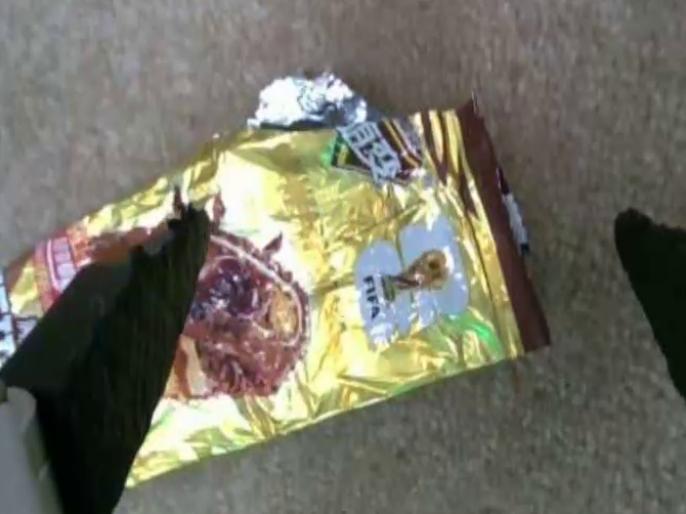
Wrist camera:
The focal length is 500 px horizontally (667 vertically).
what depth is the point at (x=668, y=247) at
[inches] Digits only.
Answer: 3.9
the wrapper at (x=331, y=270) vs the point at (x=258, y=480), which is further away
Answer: point at (x=258, y=480)
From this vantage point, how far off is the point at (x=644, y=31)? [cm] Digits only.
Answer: 12.4
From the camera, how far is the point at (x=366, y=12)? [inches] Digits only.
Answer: 5.9
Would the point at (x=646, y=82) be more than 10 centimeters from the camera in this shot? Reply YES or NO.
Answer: YES
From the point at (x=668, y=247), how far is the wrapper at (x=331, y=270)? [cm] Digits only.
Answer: 8.6
